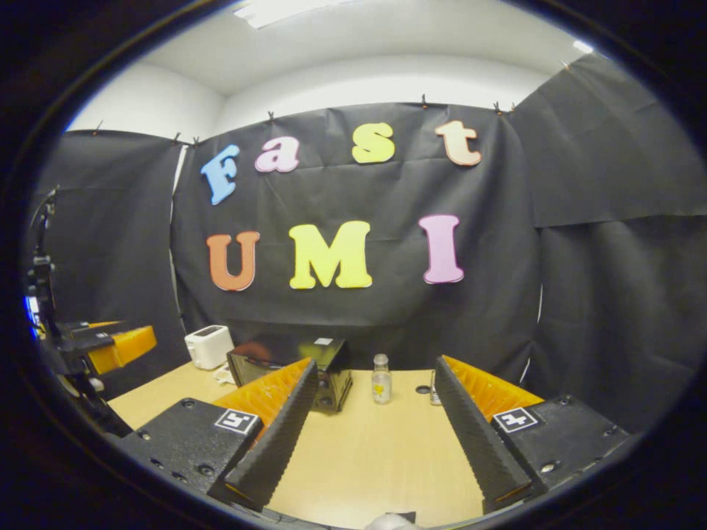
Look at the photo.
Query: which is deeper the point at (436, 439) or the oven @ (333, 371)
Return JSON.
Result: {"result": "oven @ (333, 371)"}
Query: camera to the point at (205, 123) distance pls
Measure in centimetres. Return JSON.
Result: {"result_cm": 110.4}
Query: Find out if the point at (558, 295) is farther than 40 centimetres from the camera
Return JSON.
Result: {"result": true}
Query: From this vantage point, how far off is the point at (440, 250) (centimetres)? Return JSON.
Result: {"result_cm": 84.6}
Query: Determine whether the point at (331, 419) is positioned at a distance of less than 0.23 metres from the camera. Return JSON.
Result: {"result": false}
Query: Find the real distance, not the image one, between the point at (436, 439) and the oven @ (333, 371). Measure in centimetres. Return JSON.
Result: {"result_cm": 34.0}
